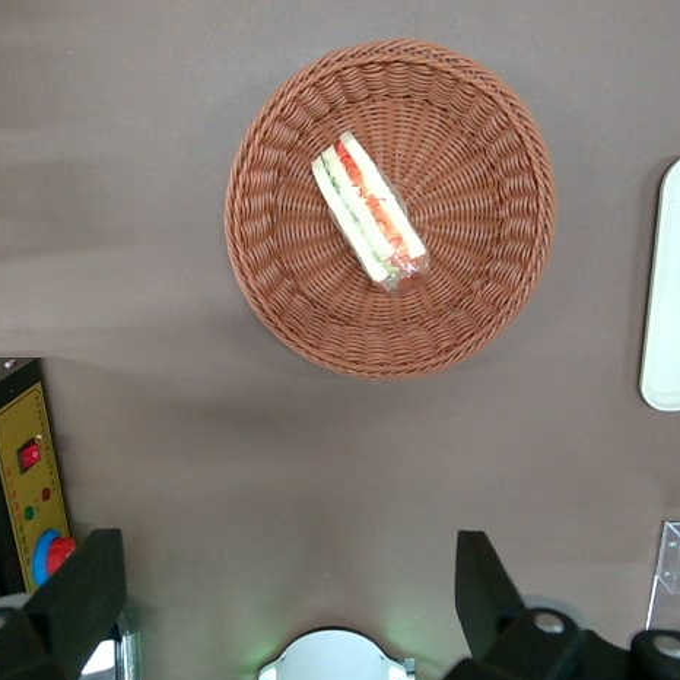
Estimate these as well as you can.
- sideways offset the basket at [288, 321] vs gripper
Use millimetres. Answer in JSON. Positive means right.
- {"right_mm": -32}
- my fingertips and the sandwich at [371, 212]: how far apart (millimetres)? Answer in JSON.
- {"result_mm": 346}
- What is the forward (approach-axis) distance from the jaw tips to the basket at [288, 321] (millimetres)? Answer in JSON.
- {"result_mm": 387}
